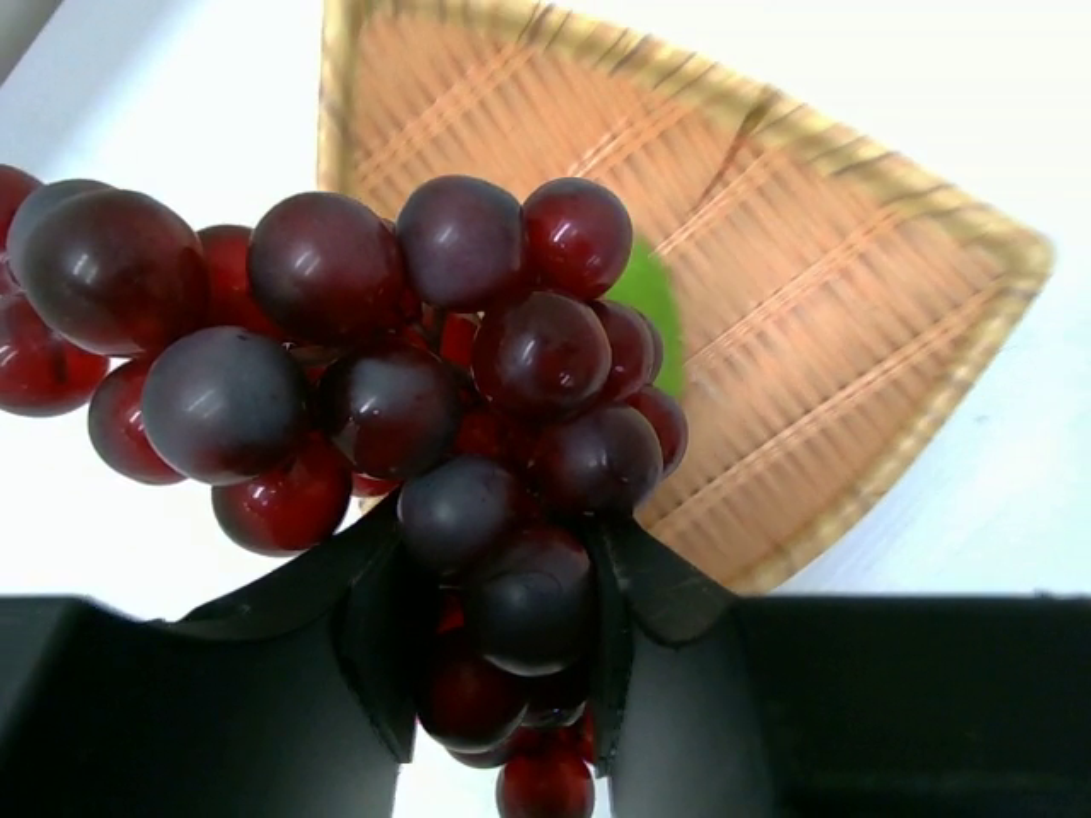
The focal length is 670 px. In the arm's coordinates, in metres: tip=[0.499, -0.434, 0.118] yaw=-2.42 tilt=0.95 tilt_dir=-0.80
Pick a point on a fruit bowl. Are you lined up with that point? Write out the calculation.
Fruit bowl: pixel (849, 290)
Going straight down, the gripper lands at: (508, 490)
Offset right in the picture: about 0.102 m
Offset up in the picture: about 0.062 m
Picture right, in the arm's axes = (cos(yaw), sin(yaw)) = (cos(-2.42), sin(-2.42)) = (-0.751, -0.661)
Picture up, in the arm's axes = (-sin(yaw), cos(yaw)) = (0.661, -0.751)
Move = offset right * picture right + offset up * picture up = 0.102 * (-0.751, -0.661) + 0.062 * (0.661, -0.751) = (-0.036, -0.114) m
New position = tip + move = (0.499, -0.434) + (-0.036, -0.114) = (0.463, -0.548) m
Distance to move = sqrt((-0.036)^2 + (-0.114)^2) = 0.120 m
Lined up (within 0.02 m)? 0.120 >= 0.02, so no
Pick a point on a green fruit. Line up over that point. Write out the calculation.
Green fruit: pixel (641, 288)
Going straight down, the gripper lands at: (508, 490)
Offset right in the picture: about 0.036 m
Offset up in the picture: about 0.064 m
Picture right, in the arm's axes = (cos(yaw), sin(yaw)) = (cos(-2.42), sin(-2.42)) = (-0.751, -0.661)
Picture up, in the arm's axes = (-sin(yaw), cos(yaw)) = (0.661, -0.751)
Move = offset right * picture right + offset up * picture up = 0.036 * (-0.751, -0.661) + 0.064 * (0.661, -0.751) = (0.015, -0.072) m
New position = tip + move = (0.499, -0.434) + (0.015, -0.072) = (0.514, -0.506) m
Distance to move = sqrt(0.015^2 + (-0.072)^2) = 0.074 m
Lined up before the move (within 0.02 m)? 0.074 >= 0.02, so no
